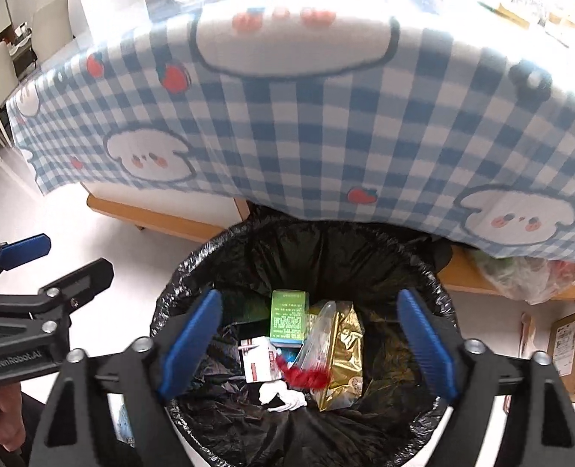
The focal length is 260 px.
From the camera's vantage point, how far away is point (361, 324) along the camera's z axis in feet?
1.24

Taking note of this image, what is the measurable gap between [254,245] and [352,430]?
0.24 m

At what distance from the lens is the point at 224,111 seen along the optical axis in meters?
0.15

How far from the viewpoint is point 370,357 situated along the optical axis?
34.6 cm

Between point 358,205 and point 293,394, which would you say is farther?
point 293,394

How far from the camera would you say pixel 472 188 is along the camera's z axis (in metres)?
0.15

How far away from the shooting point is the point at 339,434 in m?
0.23

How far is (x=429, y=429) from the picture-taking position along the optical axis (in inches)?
6.02

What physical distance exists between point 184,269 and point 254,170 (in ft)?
0.41

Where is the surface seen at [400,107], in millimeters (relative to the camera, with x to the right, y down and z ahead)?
(58, -66, 118)

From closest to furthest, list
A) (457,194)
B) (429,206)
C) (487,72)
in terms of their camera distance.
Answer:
(487,72) < (457,194) < (429,206)

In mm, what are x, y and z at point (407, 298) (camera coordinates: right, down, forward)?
(49, 27, 98)

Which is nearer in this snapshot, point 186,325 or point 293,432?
point 186,325

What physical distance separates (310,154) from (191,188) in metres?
0.14

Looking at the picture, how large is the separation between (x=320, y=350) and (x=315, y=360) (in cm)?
1.7

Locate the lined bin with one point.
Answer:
(169,312)

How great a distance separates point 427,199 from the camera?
0.18m

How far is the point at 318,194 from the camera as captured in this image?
8.09 inches
